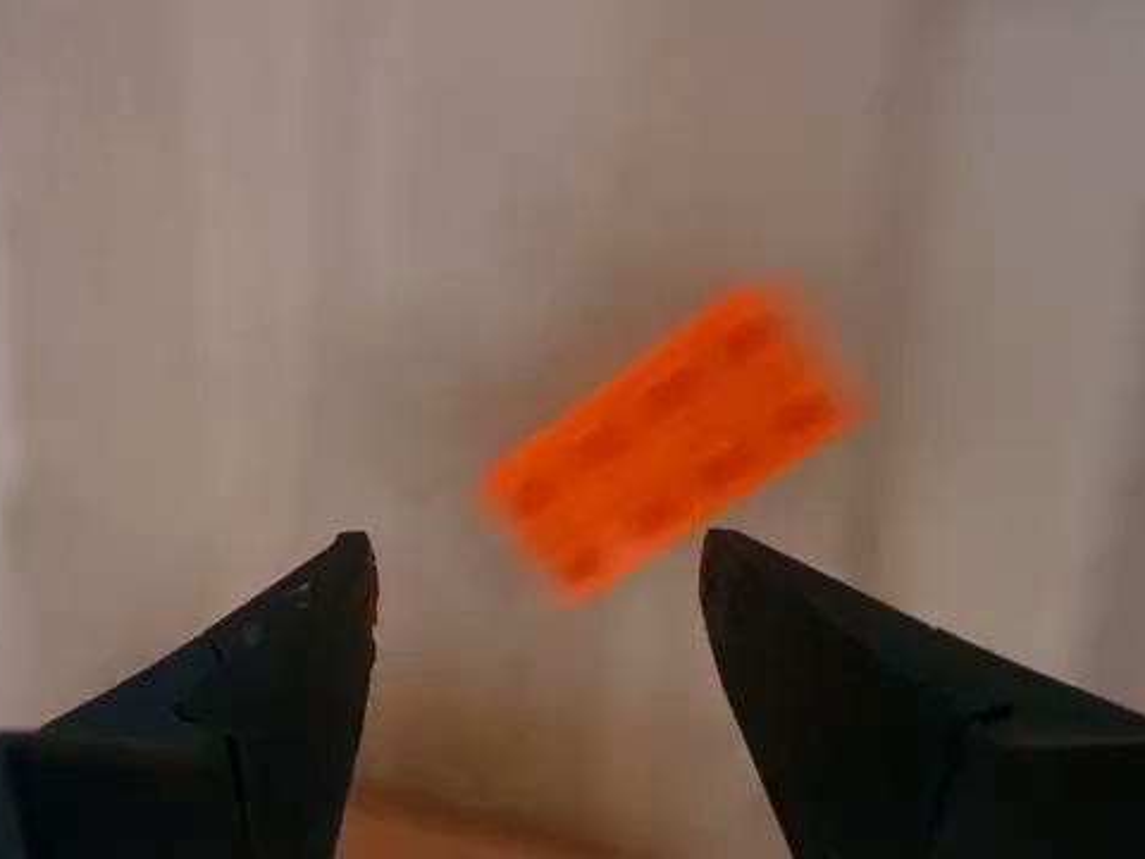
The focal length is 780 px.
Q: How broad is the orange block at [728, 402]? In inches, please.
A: 1.2 inches.
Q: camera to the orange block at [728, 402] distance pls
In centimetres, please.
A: 13.7 centimetres.
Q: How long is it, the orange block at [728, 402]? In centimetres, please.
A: 6.3 centimetres.
